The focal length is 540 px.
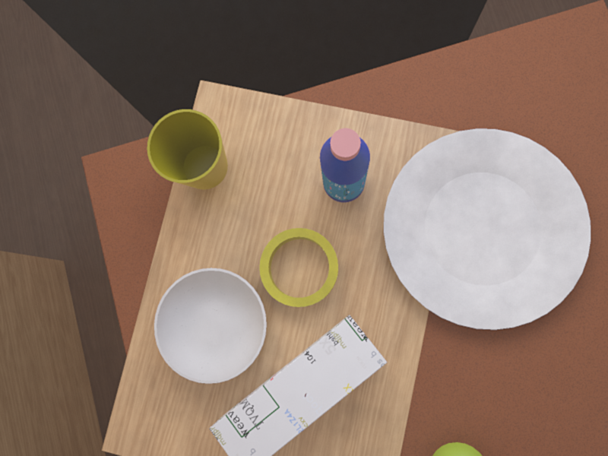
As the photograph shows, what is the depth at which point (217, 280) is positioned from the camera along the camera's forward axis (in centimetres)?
68.2

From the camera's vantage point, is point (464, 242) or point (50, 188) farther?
point (50, 188)

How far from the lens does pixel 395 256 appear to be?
0.669 m

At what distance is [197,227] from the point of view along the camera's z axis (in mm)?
709

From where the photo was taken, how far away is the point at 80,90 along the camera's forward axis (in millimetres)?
1430

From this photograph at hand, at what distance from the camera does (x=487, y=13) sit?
1386 millimetres

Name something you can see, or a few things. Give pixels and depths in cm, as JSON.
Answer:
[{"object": "plate", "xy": [487, 229], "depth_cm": 68.0}, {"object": "box", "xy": [299, 392], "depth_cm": 60.3}, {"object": "bowl", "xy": [210, 325], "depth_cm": 68.5}, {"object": "bottle", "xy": [344, 165], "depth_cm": 55.8}]

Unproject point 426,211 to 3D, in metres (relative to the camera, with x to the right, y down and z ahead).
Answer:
(0.158, -0.021, 0.688)

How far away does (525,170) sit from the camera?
681mm

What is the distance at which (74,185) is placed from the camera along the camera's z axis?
139.2 centimetres

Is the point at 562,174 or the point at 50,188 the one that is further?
the point at 50,188

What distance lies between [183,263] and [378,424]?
0.320m

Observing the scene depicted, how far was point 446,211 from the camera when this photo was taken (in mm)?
686

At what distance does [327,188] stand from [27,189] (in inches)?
41.37

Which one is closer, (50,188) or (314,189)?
(314,189)

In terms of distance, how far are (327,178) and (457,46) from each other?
288mm

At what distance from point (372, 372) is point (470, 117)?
1.165ft

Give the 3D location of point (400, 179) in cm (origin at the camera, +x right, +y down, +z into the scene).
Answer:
(12.3, -6.1, 68.2)
